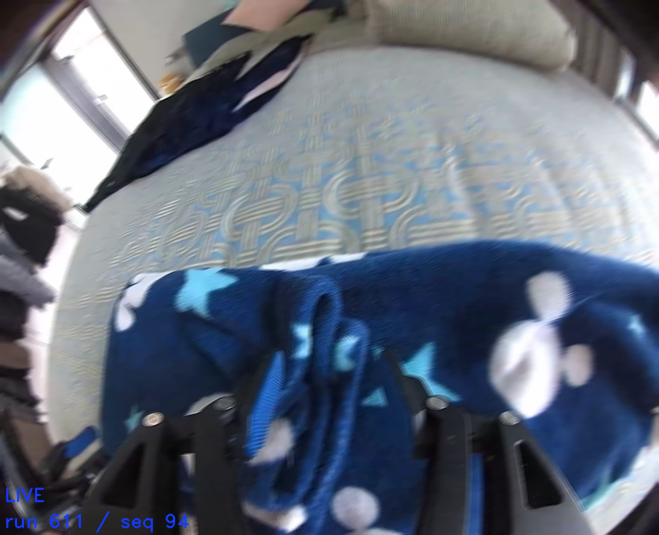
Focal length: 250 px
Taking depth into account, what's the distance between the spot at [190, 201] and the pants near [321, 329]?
about 28.4 centimeters
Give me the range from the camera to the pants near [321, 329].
about 12.6 centimeters
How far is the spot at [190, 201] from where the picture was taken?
about 29.2 centimeters
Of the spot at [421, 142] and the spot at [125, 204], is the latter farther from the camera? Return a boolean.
true
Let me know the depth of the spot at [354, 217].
about 21.7 centimeters
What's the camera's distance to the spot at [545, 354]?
about 11.2 centimeters
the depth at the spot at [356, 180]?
about 23.3 centimeters
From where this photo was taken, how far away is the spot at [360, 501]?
about 10.7 centimeters
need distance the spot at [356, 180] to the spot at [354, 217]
about 4.6 centimeters
